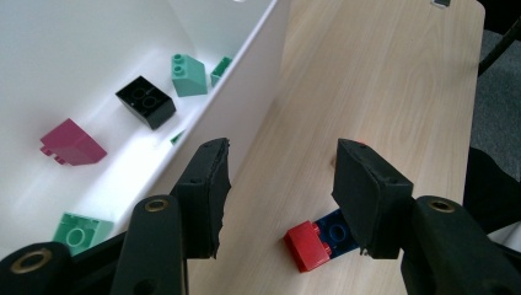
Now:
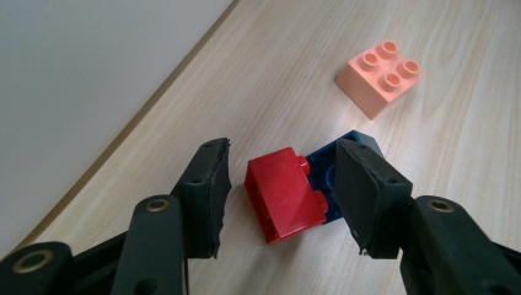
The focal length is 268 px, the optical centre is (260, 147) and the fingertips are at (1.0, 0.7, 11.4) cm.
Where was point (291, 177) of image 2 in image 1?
[310, 238]
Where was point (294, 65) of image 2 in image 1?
[304, 156]
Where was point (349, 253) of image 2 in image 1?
[348, 275]
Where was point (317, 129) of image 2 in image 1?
[323, 198]
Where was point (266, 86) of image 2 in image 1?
[288, 173]
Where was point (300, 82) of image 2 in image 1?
[309, 168]
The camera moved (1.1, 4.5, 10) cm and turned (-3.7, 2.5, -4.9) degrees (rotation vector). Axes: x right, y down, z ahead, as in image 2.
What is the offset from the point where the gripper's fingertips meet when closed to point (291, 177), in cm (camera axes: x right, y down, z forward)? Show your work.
Match in image 1: (310, 238)
Lens distortion: small
Corrected for the turn = (310, 238) rotated by (3.7, -2.5, 4.9) degrees = (290, 222)
Shift in y = 222 - 177 = 45 px
Pixels from centre = 222 - 147 = 75 px
Depth = (focal length * move down - pixels from centre * move ahead) / shift = (268 * 4.5 - 75 * 10) / 45 = (1206 - 750) / 45 = 456 / 45 = 10.1 cm
Right of the camera = (x - centre x) * depth / focal length = (291 - 260) * 10.1 / 268 = 1.2 cm
Down from the camera = (y - centre y) * depth / focal length = (177 - 147) * 10.1 / 268 = 1.1 cm
Offset = (right, down, depth) - fingertips = (1.2, 1.1, 10.1) - (1.0, 0.7, 11.4) = (0.2, 0.4, -1.3) cm
Between the fingers? yes
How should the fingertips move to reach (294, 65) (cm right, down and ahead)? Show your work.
Match in image 1: (304, 156)
Lens distortion: small
Corrected for the turn = (304, 156) rotated by (3.7, -2.5, 4.9) degrees = (292, 142)
Shift in y = 142 - 65 = 77 px
Pixels from centre = 142 - 147 = -5 px
Depth = (focal length * move down - pixels from centre * move ahead) / shift = (268 * 4.5 - (-5) * 10) / 77 = (1206 - (-50)) / 77 = 1256 / 77 = 16.3 cm
Right of the camera = (x - centre x) * depth / focal length = (294 - 260) * 16.3 / 268 = 2.1 cm
Down from the camera = (y - centre y) * depth / focal length = (65 - 147) * 16.3 / 268 = -5.0 cm
Offset = (right, down, depth) - fingertips = (2.1, -5.0, 16.3) - (1.0, 0.7, 11.4) = (1.1, -5.7, 4.9) cm
Between the fingers? no
